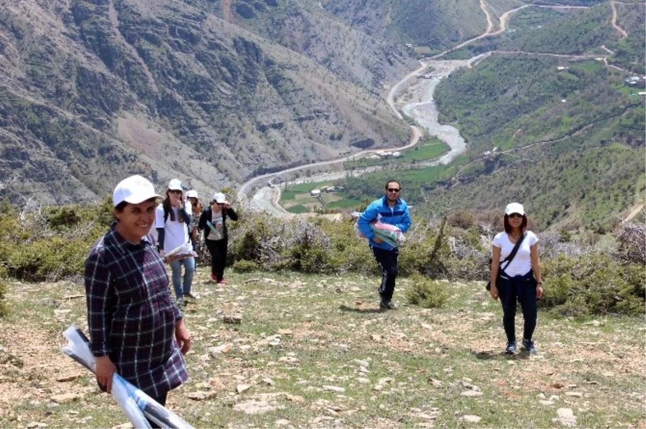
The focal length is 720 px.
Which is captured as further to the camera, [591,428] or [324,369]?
[324,369]

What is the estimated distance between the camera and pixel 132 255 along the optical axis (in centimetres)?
416

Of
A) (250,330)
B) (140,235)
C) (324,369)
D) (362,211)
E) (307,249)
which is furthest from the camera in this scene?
(362,211)

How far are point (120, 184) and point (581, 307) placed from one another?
8.74m

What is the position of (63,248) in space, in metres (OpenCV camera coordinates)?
(-4.89, 0.64, 13.54)

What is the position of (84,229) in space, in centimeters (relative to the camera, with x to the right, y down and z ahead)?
(-532, 33, 1602)

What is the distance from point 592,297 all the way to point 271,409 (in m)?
6.97

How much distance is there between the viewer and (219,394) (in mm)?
6480

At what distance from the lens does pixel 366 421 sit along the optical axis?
5.88m

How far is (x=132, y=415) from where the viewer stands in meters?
3.98

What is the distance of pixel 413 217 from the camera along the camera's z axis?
23.6 meters

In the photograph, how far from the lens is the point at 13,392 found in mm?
6344

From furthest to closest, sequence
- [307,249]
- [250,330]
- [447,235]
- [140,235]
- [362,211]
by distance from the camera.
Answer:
[362,211] → [447,235] → [307,249] → [250,330] → [140,235]

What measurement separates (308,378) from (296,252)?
7491 millimetres

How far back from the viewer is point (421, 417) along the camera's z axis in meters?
6.02

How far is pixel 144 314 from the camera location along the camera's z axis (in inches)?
165

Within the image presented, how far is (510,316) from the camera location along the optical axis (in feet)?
27.6

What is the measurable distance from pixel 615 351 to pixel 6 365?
694cm

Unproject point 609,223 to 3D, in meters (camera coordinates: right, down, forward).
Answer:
(14.39, 0.45, 36.16)

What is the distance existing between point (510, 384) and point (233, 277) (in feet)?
24.4

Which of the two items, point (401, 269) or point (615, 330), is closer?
point (615, 330)

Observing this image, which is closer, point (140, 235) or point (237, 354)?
point (140, 235)

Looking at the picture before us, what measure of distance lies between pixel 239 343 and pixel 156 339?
13.5ft
